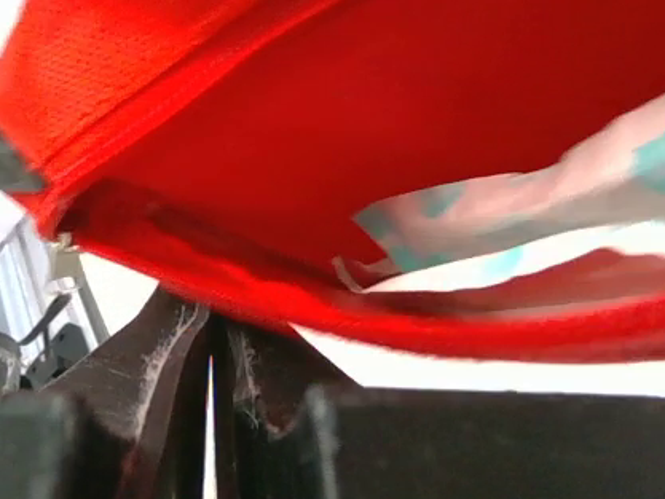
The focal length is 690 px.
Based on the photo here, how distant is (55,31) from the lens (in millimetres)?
93

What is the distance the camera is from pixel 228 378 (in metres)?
0.09

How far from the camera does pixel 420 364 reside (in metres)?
0.39

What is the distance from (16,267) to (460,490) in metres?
0.72

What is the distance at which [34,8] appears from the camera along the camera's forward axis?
9.2cm

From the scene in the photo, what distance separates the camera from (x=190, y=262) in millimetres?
117

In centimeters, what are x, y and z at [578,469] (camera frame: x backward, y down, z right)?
(-3.5, 1.0, 1.1)

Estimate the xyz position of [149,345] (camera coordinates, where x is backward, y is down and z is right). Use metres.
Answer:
(-0.095, 0.013, -0.026)

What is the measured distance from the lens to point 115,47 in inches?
3.67

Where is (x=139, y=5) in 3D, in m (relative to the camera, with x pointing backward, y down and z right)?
(-0.089, -0.033, -0.026)

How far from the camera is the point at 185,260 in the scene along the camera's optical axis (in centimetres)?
11.7

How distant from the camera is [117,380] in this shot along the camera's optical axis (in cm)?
8.2

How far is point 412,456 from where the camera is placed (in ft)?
0.11
